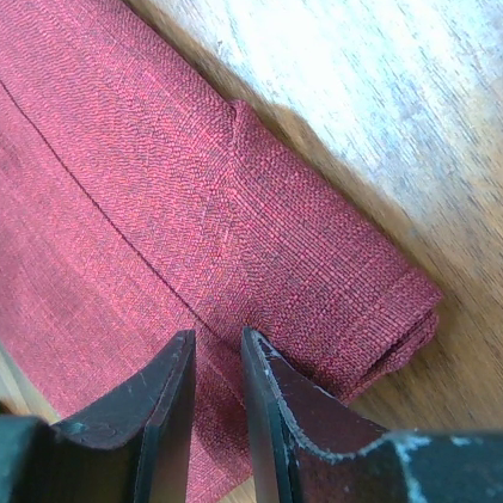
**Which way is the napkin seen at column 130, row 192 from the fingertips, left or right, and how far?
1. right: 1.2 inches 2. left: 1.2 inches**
2

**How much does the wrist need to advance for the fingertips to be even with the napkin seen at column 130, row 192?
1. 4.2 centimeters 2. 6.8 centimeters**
1

